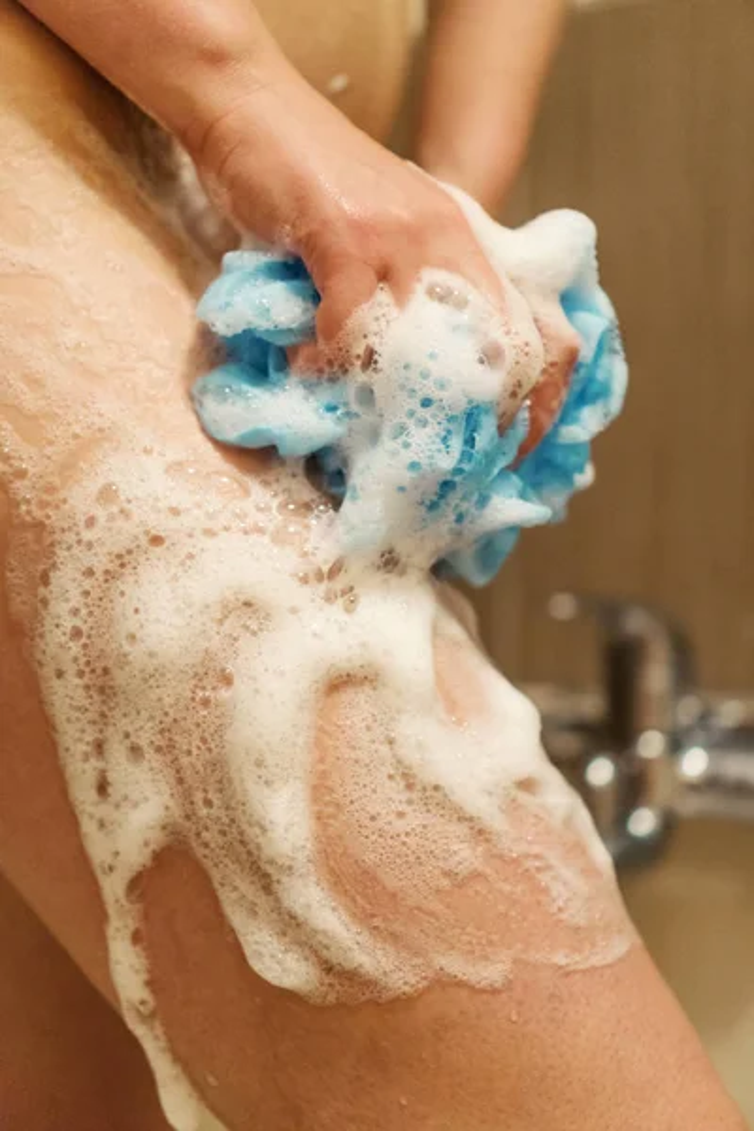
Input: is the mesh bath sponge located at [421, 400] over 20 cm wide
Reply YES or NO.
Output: NO
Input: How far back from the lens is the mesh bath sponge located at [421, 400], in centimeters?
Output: The mesh bath sponge located at [421, 400] sits about 46.7 cm away.
